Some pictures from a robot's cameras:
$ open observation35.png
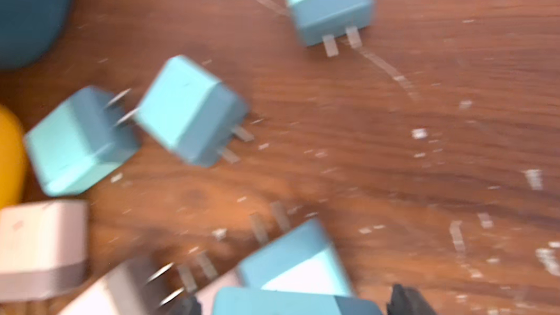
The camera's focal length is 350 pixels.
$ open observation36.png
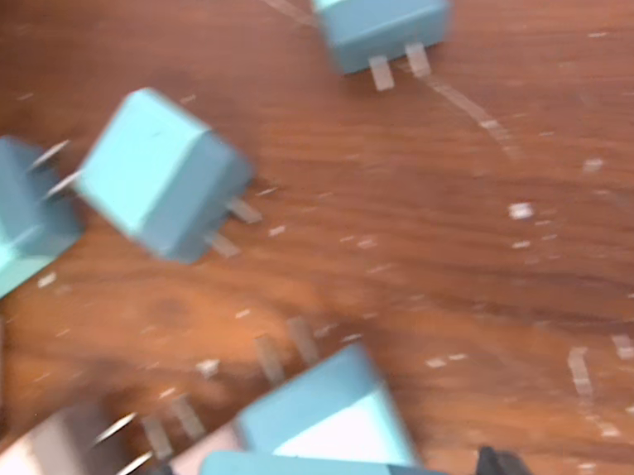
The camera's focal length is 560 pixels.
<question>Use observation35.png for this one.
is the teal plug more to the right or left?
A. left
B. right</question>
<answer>A. left</answer>
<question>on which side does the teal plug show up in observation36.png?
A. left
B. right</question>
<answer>A. left</answer>
